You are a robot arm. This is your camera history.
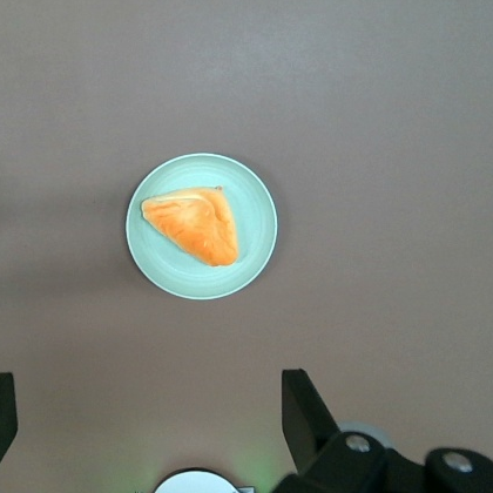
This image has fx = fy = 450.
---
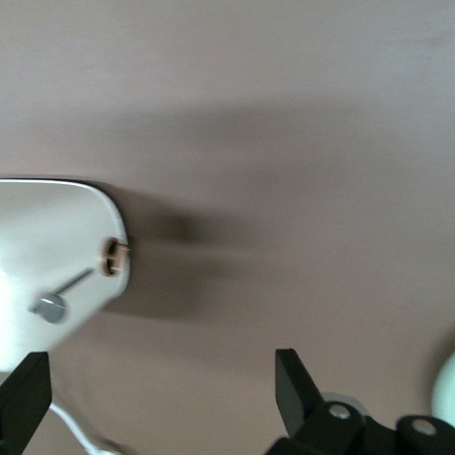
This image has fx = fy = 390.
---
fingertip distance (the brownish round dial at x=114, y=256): 239 millimetres.
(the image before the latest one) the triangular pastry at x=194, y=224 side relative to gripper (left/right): Right.
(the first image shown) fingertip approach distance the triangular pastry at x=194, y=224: 427 millimetres.
